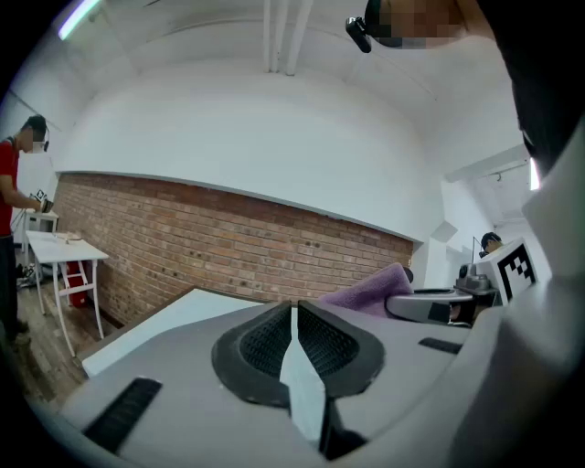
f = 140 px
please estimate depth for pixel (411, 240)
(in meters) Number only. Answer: 1.083
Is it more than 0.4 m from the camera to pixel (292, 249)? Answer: Yes.
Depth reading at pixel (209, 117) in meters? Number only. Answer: 0.777
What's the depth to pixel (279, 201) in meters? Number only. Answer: 0.881
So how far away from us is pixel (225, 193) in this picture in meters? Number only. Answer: 0.907
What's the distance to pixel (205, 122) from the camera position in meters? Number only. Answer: 0.769
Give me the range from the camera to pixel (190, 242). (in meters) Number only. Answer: 0.832
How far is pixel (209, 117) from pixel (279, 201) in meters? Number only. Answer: 0.878
